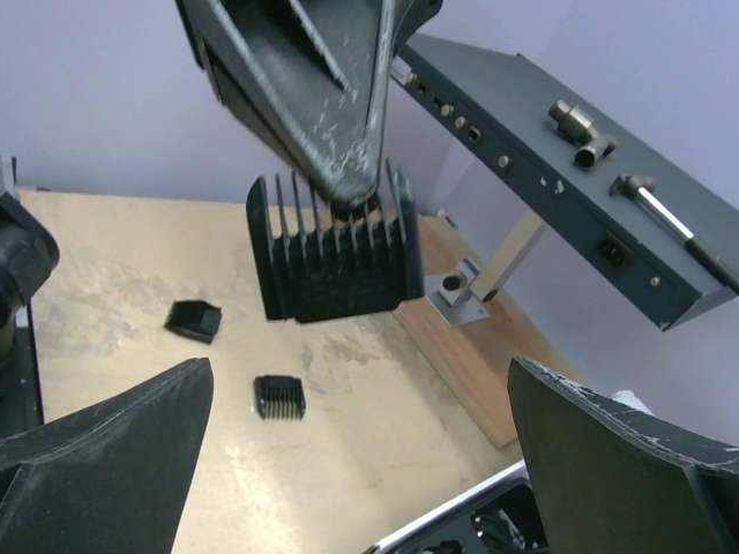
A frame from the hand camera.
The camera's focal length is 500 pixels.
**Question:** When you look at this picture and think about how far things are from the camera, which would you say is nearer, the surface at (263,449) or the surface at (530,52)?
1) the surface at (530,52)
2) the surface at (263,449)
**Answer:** 2

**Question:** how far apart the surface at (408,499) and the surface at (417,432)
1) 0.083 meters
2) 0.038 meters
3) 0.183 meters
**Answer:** 1

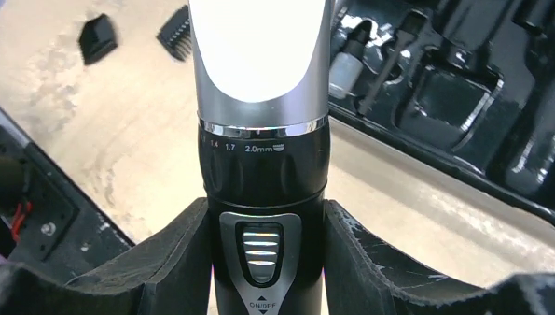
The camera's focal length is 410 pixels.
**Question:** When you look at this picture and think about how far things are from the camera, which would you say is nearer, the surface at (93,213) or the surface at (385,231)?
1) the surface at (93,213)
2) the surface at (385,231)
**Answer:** 2

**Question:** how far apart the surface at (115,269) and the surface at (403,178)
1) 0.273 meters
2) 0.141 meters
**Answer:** 1

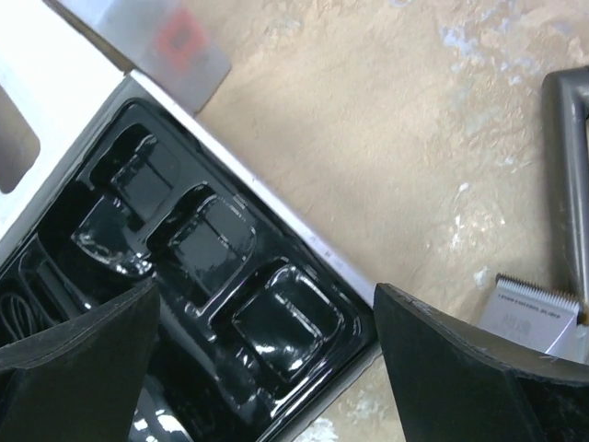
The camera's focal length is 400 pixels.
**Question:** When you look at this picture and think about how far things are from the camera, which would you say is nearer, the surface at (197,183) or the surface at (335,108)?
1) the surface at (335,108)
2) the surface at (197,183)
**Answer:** 2

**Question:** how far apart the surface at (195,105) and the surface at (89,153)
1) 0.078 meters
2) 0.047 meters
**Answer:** 1

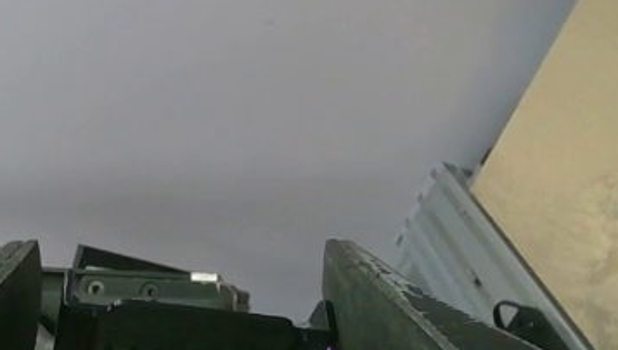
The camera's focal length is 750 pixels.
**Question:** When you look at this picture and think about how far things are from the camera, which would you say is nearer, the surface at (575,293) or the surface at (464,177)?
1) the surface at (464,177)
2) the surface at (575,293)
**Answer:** 2

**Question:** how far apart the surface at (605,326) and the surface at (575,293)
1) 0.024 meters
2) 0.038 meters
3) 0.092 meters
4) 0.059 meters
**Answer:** 2

